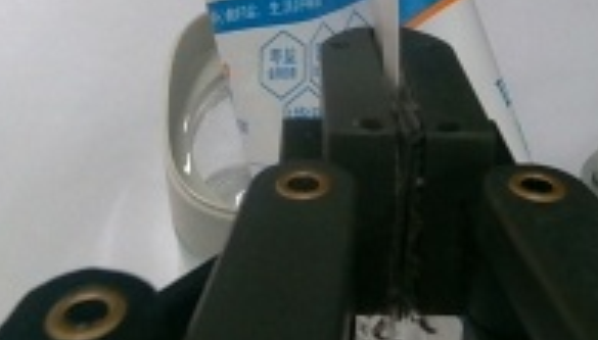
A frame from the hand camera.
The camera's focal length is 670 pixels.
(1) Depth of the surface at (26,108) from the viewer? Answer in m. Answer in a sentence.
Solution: The distance from the camera to the surface at (26,108) is 0.303m.
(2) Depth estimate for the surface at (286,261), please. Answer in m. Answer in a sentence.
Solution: The camera is separated from the surface at (286,261) by 0.067m.
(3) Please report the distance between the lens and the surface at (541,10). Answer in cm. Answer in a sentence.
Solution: The surface at (541,10) lies at roughly 36.3cm from the camera.
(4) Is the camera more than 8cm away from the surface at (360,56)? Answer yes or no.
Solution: Yes
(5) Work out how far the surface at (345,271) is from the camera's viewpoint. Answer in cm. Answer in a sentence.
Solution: Measured from the camera, the surface at (345,271) is 6.6cm away.
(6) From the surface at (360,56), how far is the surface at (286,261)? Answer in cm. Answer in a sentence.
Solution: Between the surface at (360,56) and the surface at (286,261), the distance is 5.2cm.
